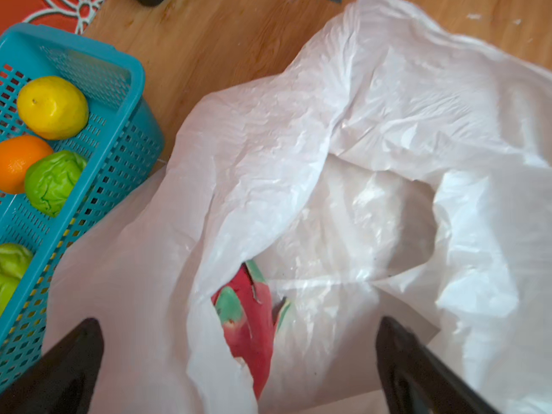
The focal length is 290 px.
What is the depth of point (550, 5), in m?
0.258
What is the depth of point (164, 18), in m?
0.432
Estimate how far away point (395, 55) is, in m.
0.209
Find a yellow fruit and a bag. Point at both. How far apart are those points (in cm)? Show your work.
Yellow fruit: pixel (52, 106), depth ~ 35.4 cm
Bag: pixel (398, 170), depth ~ 22.8 cm
Offset across the image ~ 36.3 cm
Depth offset = 35.4 - 22.8 = 12.6 cm
Total distance = sqrt(offset across the image**2 + depth offset**2) = sqrt(36.3**2 + 12.6**2) = 38.4 cm
